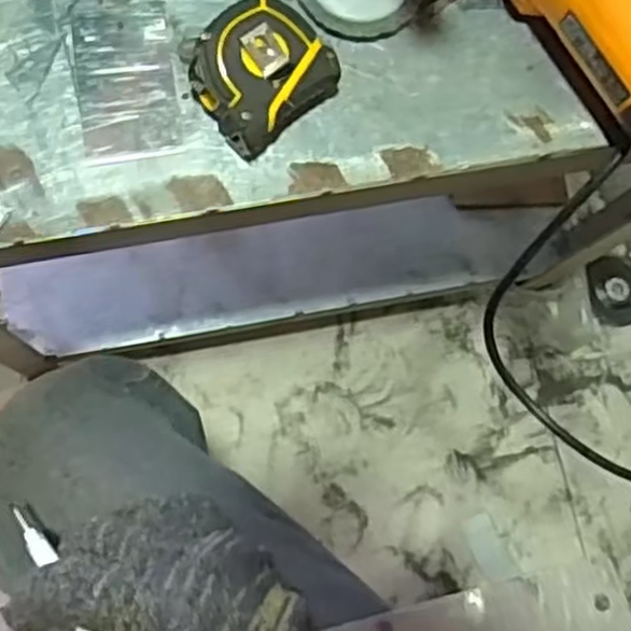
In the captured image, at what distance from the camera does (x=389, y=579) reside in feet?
3.101

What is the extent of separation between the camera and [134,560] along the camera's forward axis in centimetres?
36.2

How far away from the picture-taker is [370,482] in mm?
965

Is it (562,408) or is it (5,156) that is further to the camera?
(562,408)

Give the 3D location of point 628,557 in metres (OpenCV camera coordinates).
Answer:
(0.337, 0.258, 0.978)

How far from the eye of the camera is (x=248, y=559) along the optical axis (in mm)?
386

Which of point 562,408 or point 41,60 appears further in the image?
point 562,408

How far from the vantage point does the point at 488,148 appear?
0.477 metres

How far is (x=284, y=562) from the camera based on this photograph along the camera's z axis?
435mm

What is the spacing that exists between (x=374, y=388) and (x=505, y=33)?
557 millimetres

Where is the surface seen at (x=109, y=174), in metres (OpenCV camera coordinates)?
(-0.116, -0.079, 0.448)

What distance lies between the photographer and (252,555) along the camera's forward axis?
15.36 inches

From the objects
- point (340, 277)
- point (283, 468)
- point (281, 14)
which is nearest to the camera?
point (281, 14)

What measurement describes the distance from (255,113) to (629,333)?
0.735 meters

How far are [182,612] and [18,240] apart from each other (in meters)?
0.211

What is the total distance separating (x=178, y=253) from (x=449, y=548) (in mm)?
445

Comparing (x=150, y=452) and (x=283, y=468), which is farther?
(x=283, y=468)

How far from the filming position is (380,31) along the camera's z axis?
47.7 centimetres

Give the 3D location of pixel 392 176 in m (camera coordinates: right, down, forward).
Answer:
(0.043, -0.080, 0.468)

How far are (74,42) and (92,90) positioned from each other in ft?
0.107

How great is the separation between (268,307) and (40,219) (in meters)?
0.424

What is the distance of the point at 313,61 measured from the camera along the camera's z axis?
0.444 m

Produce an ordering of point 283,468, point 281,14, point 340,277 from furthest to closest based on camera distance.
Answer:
1. point 283,468
2. point 340,277
3. point 281,14
